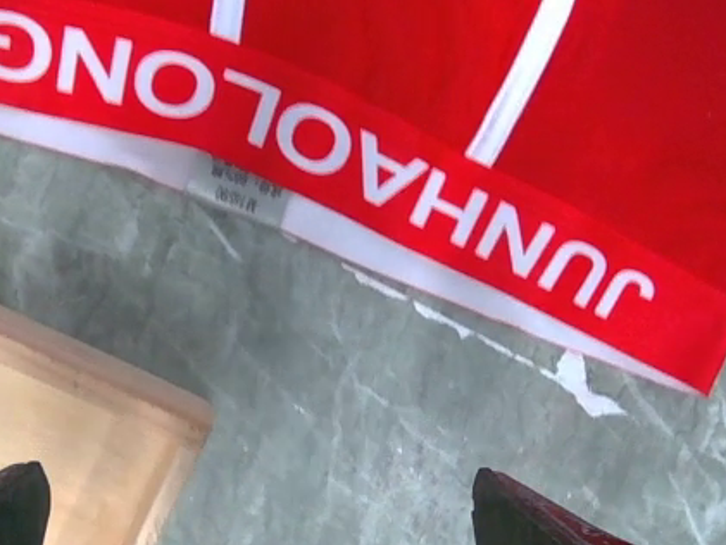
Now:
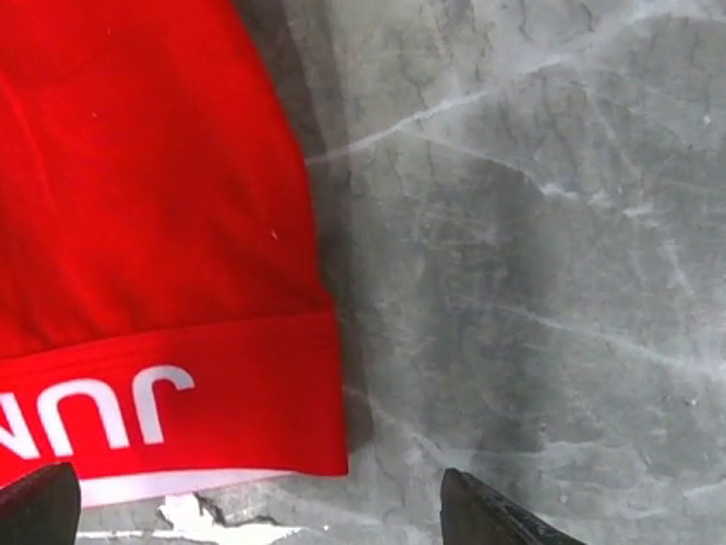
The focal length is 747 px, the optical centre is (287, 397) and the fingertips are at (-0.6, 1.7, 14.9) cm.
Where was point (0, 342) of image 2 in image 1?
[567, 188]
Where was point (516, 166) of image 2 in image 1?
out of view
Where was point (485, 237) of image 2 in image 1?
out of view
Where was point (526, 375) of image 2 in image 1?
out of view
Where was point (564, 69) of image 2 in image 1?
out of view
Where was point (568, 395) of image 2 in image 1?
out of view
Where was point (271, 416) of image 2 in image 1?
[676, 343]
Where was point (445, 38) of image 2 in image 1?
out of view
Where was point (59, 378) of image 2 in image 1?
[585, 239]
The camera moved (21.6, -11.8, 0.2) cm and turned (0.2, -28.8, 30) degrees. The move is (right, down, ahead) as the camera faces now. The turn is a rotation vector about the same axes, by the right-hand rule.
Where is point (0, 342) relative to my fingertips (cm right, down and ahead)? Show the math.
Same point in image 1: (567, 188)
Lens distortion: small
With the camera's turn undone = (567, 188) rotated by (-0.2, 28.8, -30) degrees = (897, -151)
Parallax in x = 897 - 0 = 897 px
Pixels from centre = 897 - 287 = 610 px
Depth = (focal length · move right - pixels from centre · move ahead) / parallax = (747 · 21.6 - 610 · 0.2) / 897 = (16135.2 - 122) / 897 = 16013.2 / 897 = 17.9 cm
Right of the camera = (x - centre x) · depth / focal length = (0 - 287) · 17.9 / 747 = -6.9 cm
Down from the camera = (y - centre y) · depth / focal length = (342 - 397) · 17.9 / 747 = -1.3 cm
From the fingertips = (right, down, depth) - fingertips = (-6.9, -1.3, 17.9) - (-0.6, 1.7, 14.9) = (-6.3, -3.0, 3.0) cm
Between the fingers? no
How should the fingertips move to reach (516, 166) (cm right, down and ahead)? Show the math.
Same point in image 1: out of view, so can't triangulate
Depth by eye ≈ 14.5 cm
Right of the camera = (x - centre x) · depth / focal length = (516 - 287) · 14.5 / 747 = 4.4 cm
Down from the camera = (y - centre y) · depth / focal length = (166 - 397) · 14.5 / 747 = -4.5 cm
From the fingertips = (right, down, depth) - fingertips = (4.4, -4.5, 14.5) - (-0.6, 1.7, 14.9) = (5.0, -6.2, -0.4) cm
Between the fingers? no
